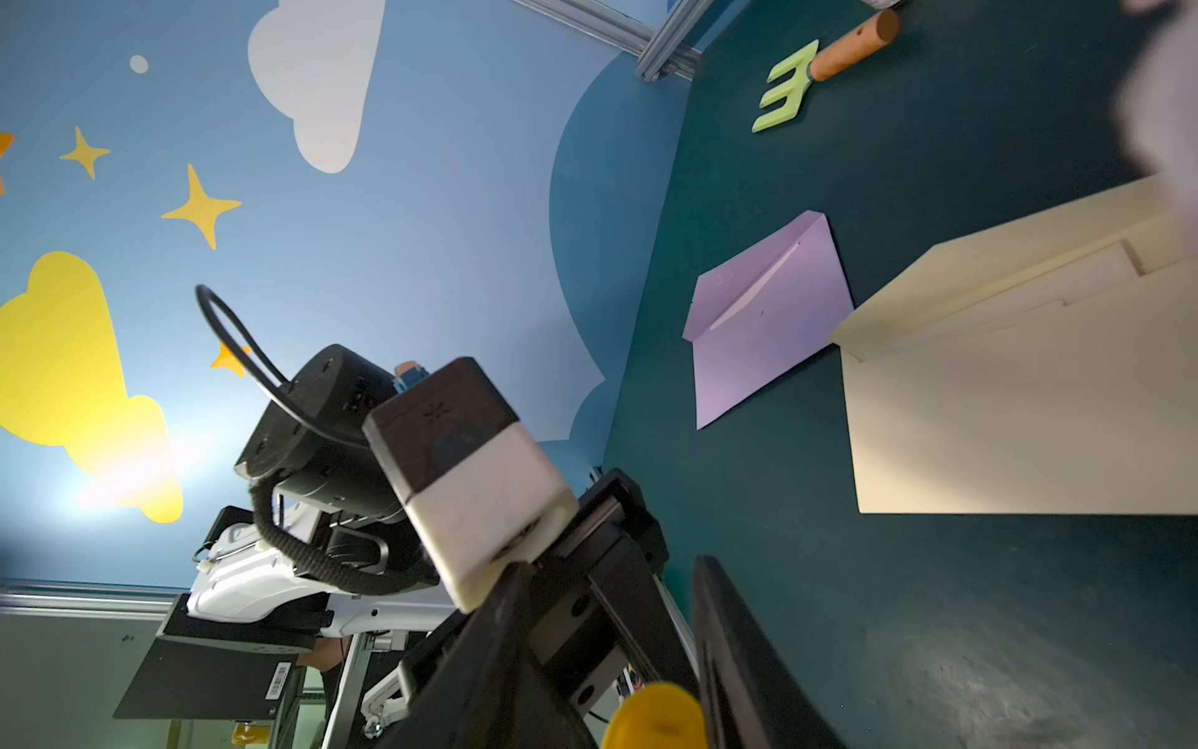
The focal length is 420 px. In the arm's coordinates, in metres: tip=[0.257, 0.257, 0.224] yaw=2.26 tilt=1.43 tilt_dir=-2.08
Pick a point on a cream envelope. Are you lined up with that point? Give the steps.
Cream envelope: pixel (1006, 422)
Where the gripper would land if it went straight down: (1164, 654)
Error right in the picture ≈ 0.002 m
Error up in the picture ≈ 0.090 m
Picture right, in the arm's axes = (cos(yaw), sin(yaw)) = (cos(2.26), sin(2.26)) = (-0.636, 0.772)
Picture up, in the arm's axes = (-sin(yaw), cos(yaw)) = (-0.772, -0.636)
Move = error right × picture right + error up × picture up = 0.002 × (-0.636, 0.772) + 0.090 × (-0.772, -0.636) = (-0.071, -0.056) m
Goal = tip + move = (0.257, 0.257) + (-0.071, -0.056) = (0.186, 0.201) m
Length of the move = √((-0.071)² + (-0.056)²) = 0.090 m
Lined up (within 0.02 m)? 0.090 ≥ 0.02, so no
